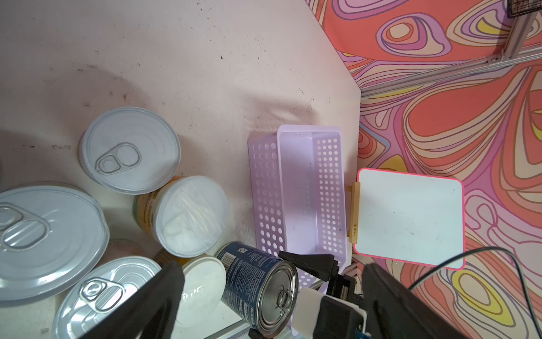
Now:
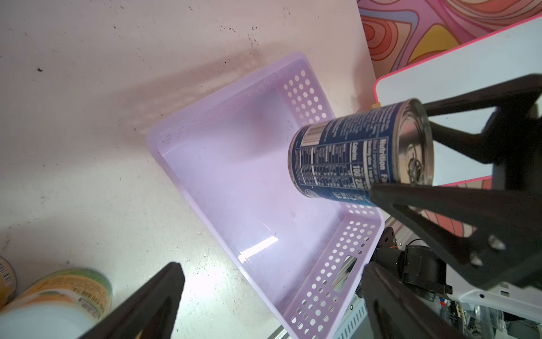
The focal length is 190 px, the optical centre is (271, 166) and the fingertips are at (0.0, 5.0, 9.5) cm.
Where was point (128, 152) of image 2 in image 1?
[236, 127]
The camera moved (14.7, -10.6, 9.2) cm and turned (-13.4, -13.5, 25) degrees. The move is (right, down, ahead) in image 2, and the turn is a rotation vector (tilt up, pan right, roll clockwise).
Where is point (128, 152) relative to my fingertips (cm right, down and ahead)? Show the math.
In image 1: (236, 127)
Lens distortion: small
Without the rotation = (236, 127) rotated by (13.4, 13.5, -25) degrees = (255, 91)
Disparity in x = 255 - 128 = 127 px
Pixels from centre = 255 - 271 = -16 px
Depth = (focal length * move right - pixels from centre * move ahead) / disparity = (190 * 14.7 - (-16) * 9.2) / 127 = (2793 - (-147.2)) / 127 = 2940.2 / 127 = 23.2 cm
Right of the camera = (x - centre x) * depth / focal length = (128 - 271) * 23.2 / 190 = -17.5 cm
Down from the camera = (y - centre y) * depth / focal length = (152 - 166) * 23.2 / 190 = -1.7 cm
From the fingertips = (right, down, depth) - fingertips = (-17.5, -1.7, 23.2) - (0.0, 5.0, 9.5) = (-17.5, -6.7, 13.7) cm
Between the fingers? no
